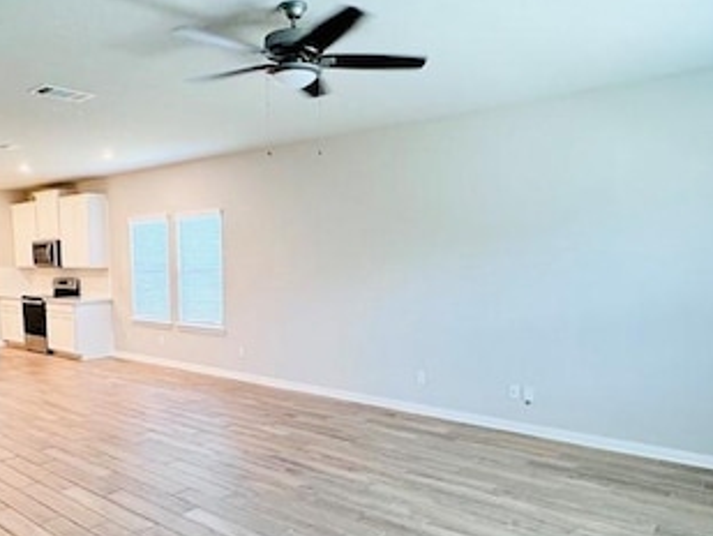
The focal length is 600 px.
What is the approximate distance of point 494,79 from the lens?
436cm

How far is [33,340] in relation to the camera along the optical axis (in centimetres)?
850

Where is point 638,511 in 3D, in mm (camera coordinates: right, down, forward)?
(1542, 1387, 3502)

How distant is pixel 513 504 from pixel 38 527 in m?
2.67

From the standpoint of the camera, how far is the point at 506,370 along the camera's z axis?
5106 mm

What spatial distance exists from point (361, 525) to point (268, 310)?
3737mm

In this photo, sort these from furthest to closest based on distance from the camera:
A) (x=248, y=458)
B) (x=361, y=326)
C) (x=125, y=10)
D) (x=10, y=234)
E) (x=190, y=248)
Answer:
(x=10, y=234)
(x=190, y=248)
(x=361, y=326)
(x=248, y=458)
(x=125, y=10)

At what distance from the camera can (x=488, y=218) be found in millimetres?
5196

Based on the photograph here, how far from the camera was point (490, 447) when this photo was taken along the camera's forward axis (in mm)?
4595

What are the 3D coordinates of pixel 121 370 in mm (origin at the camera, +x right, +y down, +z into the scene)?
(-3074, 1341, 7288)

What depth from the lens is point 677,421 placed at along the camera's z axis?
441cm

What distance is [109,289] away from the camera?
841cm

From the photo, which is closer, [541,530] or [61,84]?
[541,530]

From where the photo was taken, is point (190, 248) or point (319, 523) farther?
point (190, 248)

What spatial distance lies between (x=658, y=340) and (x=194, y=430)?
11.6 feet

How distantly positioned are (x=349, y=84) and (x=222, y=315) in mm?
3691

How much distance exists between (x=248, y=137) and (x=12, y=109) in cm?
219

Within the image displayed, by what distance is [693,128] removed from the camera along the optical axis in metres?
4.38

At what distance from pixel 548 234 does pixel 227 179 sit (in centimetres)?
371

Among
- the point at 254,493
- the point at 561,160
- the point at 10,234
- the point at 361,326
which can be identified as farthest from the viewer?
the point at 10,234

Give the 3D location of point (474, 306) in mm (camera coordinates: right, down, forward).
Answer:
(945, 354, 5259)

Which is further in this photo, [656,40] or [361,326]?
[361,326]

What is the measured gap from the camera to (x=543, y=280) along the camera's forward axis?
4934 mm
